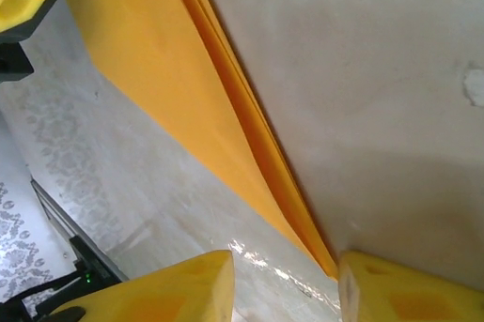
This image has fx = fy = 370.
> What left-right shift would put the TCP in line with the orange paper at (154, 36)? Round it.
My estimate is 0.04 m to the left.
